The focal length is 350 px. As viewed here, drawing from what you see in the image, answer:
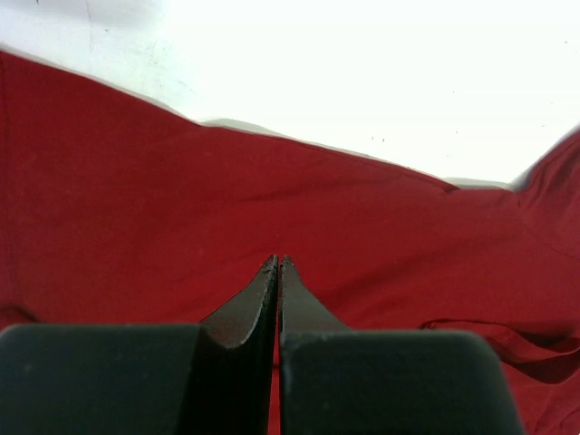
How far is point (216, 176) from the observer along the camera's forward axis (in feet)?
0.80

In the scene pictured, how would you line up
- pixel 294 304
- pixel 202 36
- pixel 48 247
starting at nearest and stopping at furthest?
pixel 294 304 < pixel 202 36 < pixel 48 247

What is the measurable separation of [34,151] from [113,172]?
0.05 metres

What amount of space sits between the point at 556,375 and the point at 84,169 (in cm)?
43.2

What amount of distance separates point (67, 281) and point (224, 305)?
24.0 centimetres

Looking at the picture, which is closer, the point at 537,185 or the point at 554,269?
the point at 537,185

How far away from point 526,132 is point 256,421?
10.58 inches

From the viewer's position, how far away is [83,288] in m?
0.28

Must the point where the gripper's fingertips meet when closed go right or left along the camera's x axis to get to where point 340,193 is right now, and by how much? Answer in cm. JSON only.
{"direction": "right", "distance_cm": 4.0}

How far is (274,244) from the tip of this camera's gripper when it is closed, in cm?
12.0

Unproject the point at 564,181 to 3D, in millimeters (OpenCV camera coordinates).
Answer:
(203, -29, 264)

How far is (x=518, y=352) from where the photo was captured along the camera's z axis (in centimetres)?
32.9

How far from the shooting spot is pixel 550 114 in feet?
0.81

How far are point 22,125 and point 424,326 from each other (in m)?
0.34

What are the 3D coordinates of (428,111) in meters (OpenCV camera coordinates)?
(0.090, -0.074, 0.239)

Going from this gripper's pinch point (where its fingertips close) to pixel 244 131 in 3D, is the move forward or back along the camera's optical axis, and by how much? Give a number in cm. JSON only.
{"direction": "forward", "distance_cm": 8.6}

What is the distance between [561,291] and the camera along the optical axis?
31.4 cm

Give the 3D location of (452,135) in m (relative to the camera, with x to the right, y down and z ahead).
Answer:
(0.111, -0.060, 0.248)

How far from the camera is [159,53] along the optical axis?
0.692 feet

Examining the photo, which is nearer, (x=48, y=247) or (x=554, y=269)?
(x=48, y=247)

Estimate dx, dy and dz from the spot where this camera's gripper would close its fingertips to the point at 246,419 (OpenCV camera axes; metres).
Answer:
(-0.001, 0.013, -0.082)

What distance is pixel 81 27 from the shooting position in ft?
0.66

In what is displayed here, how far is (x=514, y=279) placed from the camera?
11.82 inches

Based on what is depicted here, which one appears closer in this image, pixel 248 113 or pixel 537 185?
pixel 248 113

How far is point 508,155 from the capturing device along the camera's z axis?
257 mm

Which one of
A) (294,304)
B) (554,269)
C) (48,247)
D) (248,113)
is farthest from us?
(554,269)

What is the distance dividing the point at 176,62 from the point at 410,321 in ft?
0.89
